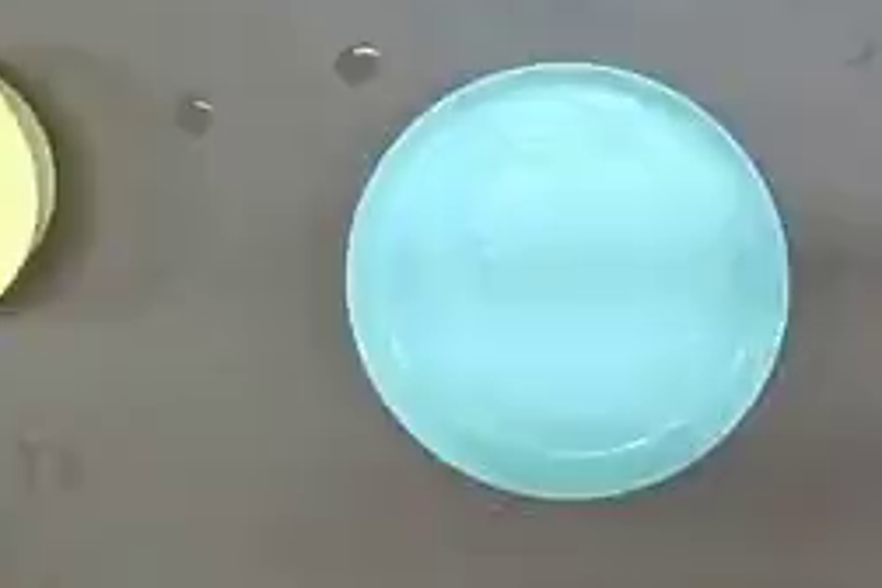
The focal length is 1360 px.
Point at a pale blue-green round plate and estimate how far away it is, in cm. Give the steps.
Location: (568, 246)
Opposite edges: (348, 281), (789, 281)
Size in pixels = 789 - 348 = 441 px
True size: about 18.3 cm
Depth = focal length * true size / size in pixels = 1360 * 18.3 / 441 = 56.4 cm
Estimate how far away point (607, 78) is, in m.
0.55
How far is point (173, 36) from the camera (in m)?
0.56
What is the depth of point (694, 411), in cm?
58.4
